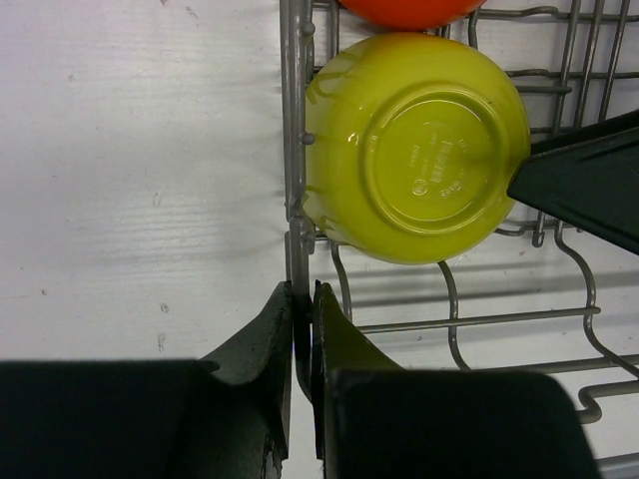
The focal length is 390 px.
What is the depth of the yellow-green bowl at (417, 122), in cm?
15.6
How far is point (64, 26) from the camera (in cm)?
17.1
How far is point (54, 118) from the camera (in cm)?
18.1
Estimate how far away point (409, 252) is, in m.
0.17
